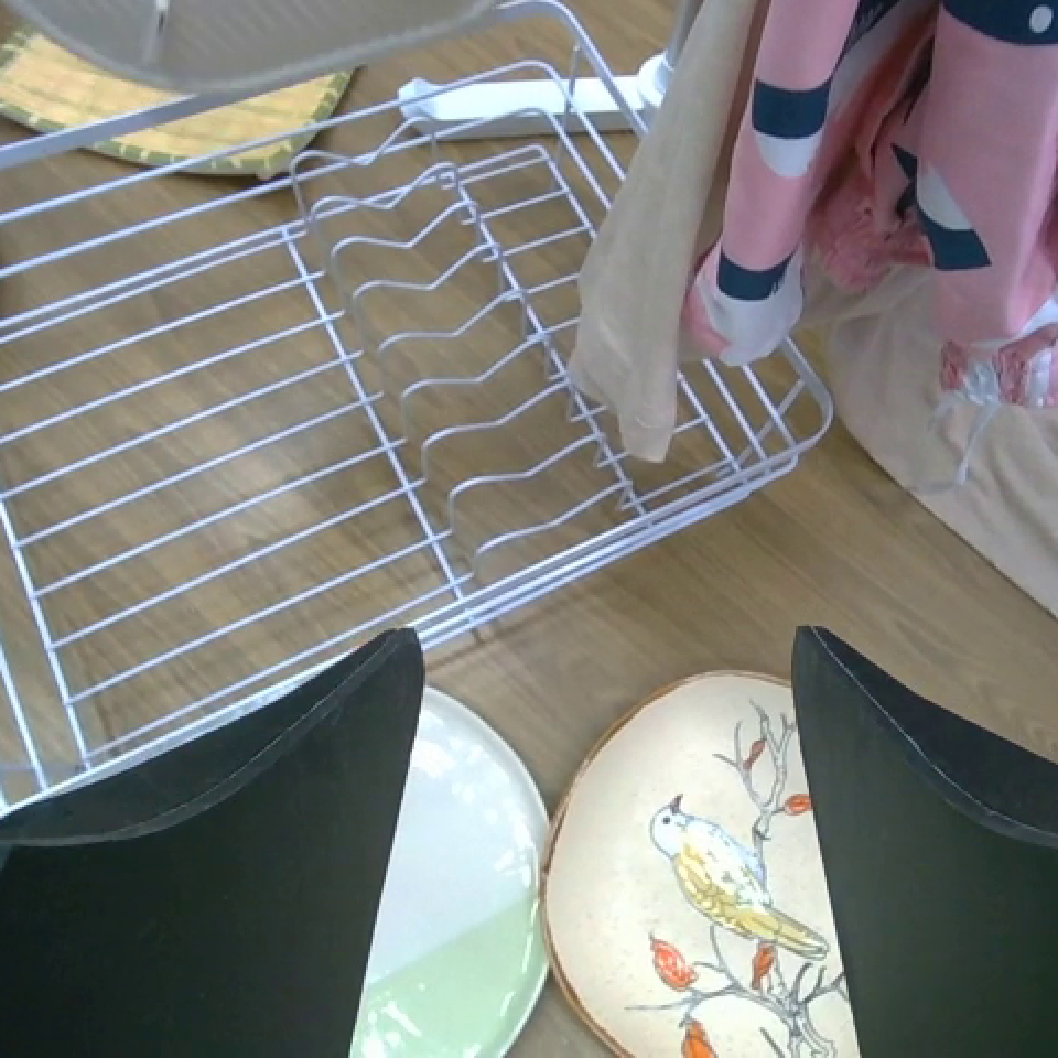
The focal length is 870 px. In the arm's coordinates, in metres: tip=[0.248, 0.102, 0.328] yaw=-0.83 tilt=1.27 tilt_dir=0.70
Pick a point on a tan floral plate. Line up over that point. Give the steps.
Tan floral plate: pixel (688, 920)
Spot straight below the gripper: (559, 805)
Error right in the image: about 0.064 m
Error up in the image: about -0.052 m
Image right, in the arm's axes = (cos(yaw), sin(yaw)) = (cos(-0.83), sin(-0.83)) = (0.675, -0.738)
Image up, in the arm's axes = (-sin(yaw), cos(yaw)) = (0.738, 0.675)
Move = error right * image right + error up * image up = 0.064 * (0.675, -0.738) + (-0.052) * (0.738, 0.675) = (0.005, -0.082) m
Goal = tip + move = (0.248, 0.102) + (0.005, -0.082) = (0.253, 0.020) m
Length of the move = sqrt(0.005^2 + (-0.082)^2) = 0.082 m
Lined up to begin with (within 0.02 m)? 0.082 >= 0.02, so no
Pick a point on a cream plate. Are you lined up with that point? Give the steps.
Cream plate: pixel (459, 964)
Spot straight below the gripper: (559, 805)
Error right in the image: about -0.044 m
Error up in the image: about -0.069 m
Image right, in the arm's axes = (cos(yaw), sin(yaw)) = (cos(-0.83), sin(-0.83)) = (0.675, -0.738)
Image up, in the arm's axes = (-sin(yaw), cos(yaw)) = (0.738, 0.675)
Move = error right * image right + error up * image up = -0.044 * (0.675, -0.738) + (-0.069) * (0.738, 0.675) = (-0.081, -0.014) m
Goal = tip + move = (0.248, 0.102) + (-0.081, -0.014) = (0.167, 0.088) m
Length of the move = sqrt((-0.081)^2 + (-0.014)^2) = 0.082 m
Lined up (within 0.02 m)? 0.082 >= 0.02, so no
